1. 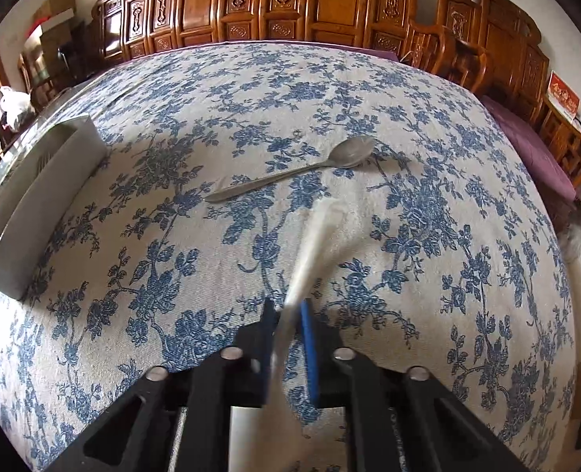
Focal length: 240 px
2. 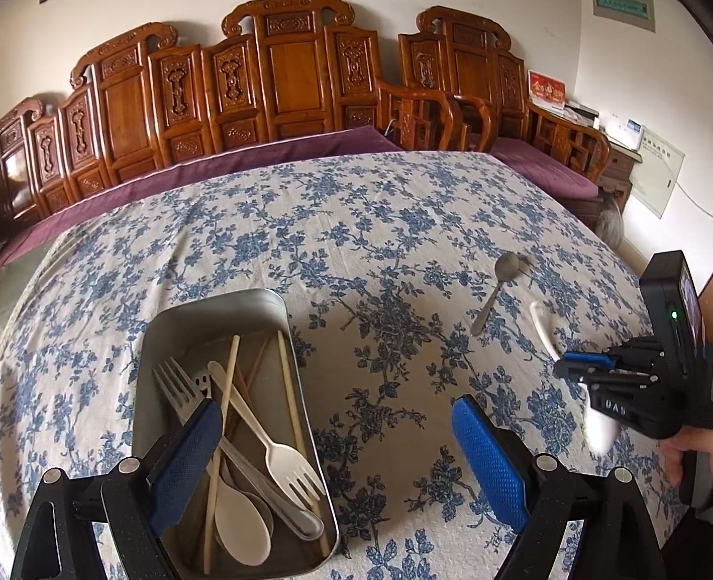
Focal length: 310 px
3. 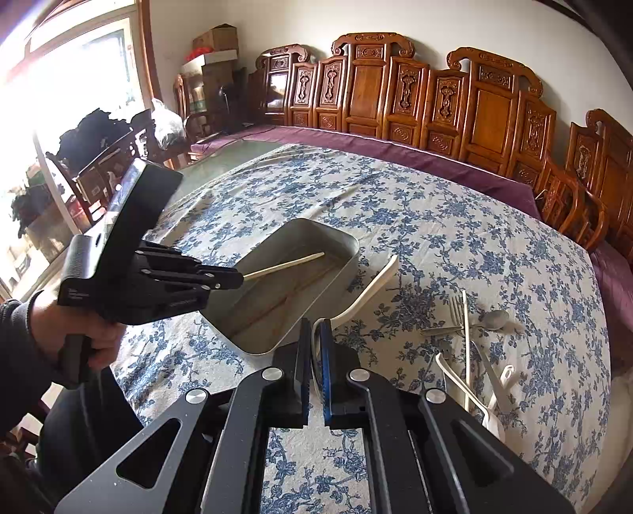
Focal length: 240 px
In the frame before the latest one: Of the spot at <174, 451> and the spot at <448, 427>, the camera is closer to the spot at <174, 451>.
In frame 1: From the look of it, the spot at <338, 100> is 25.7 centimeters from the camera.
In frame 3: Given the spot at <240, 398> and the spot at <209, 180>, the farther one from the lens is the spot at <209, 180>.
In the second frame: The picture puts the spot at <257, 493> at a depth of 17.1 centimeters.
